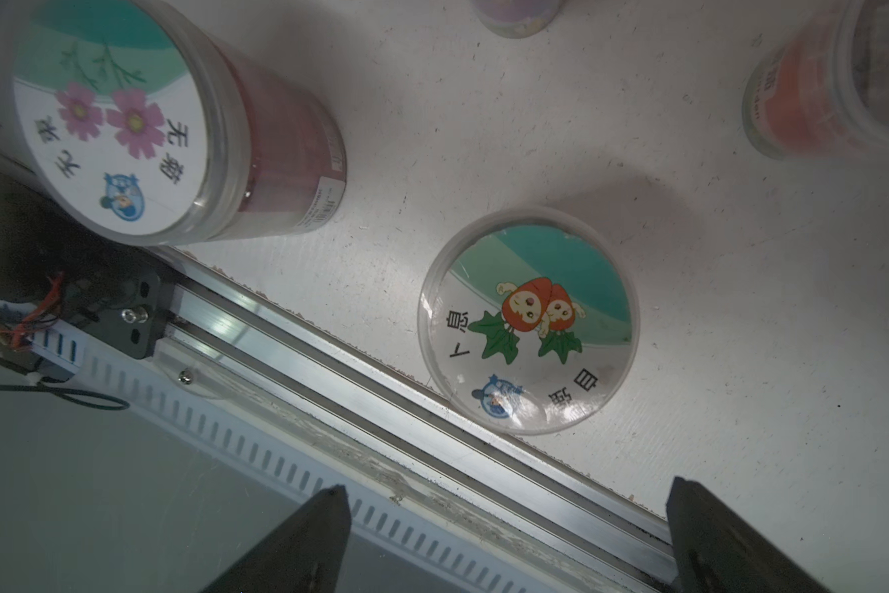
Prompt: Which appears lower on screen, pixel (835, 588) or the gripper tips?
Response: pixel (835, 588)

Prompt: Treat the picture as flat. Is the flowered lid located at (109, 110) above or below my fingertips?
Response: above

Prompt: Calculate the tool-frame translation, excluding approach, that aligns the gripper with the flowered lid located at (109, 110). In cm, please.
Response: left 13.3 centimeters / up 9.3 centimeters

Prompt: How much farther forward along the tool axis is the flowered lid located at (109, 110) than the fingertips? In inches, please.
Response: roughly 2.7 inches

